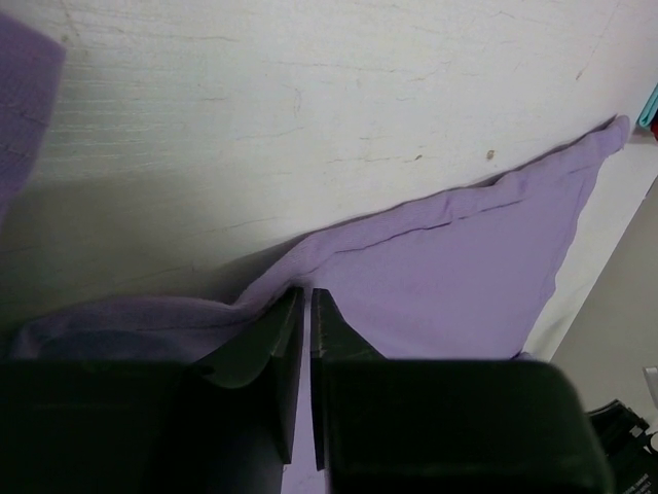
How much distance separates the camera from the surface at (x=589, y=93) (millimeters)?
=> About 229 mm from the camera.
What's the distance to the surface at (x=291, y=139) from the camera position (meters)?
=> Approximately 0.115 m.
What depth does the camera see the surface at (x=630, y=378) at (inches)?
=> About 21.5 in from the camera.
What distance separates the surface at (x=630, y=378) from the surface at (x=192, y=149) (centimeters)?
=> About 66.8 cm.
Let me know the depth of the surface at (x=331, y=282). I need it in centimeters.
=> Roughly 15.7 cm from the viewpoint.
